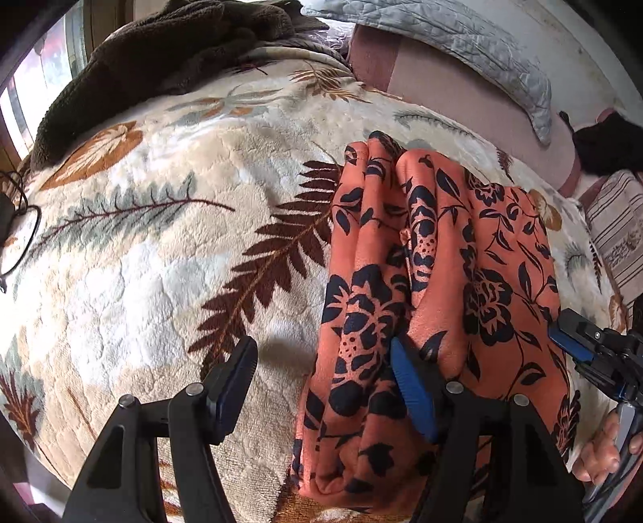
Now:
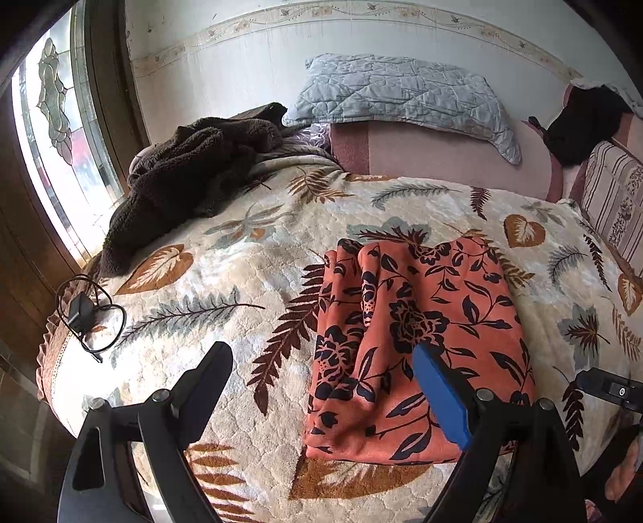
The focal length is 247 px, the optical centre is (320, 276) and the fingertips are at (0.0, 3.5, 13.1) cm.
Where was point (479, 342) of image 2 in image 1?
[540, 329]
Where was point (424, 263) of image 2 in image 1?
[479, 199]
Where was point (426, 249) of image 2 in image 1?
[478, 182]
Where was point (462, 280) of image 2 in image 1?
[515, 240]
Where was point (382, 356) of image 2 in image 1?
[459, 340]
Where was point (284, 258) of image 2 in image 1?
[276, 143]
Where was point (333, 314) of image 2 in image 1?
[371, 241]
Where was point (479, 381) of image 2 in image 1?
[543, 384]
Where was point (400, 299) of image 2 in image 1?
[470, 245]
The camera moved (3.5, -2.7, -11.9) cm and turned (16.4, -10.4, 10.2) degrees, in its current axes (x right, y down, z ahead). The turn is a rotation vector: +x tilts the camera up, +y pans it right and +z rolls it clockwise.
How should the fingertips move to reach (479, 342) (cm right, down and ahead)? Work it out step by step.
In image 1: (540, 329)
Lens distortion: too large to triangulate
Estimated depth: about 20.0 cm
Right of the camera: about 15.6 cm
Down from the camera: about 6.5 cm
Offset = (right, down, depth) - fingertips = (15.6, 6.5, 20.0) - (0.0, 3.5, 13.1) = (15.6, 3.0, 6.9) cm
Between the fingers? no
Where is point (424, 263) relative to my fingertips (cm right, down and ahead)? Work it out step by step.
In image 1: (479, 199)
Lens distortion: too large to triangulate
Estimated depth: about 28.9 cm
Right of the camera: about 13.0 cm
Down from the camera: about -1.7 cm
Offset = (right, down, depth) - fingertips = (13.0, -1.7, 28.9) - (0.0, 3.5, 13.1) = (13.0, -5.2, 15.8) cm
Between the fingers? no
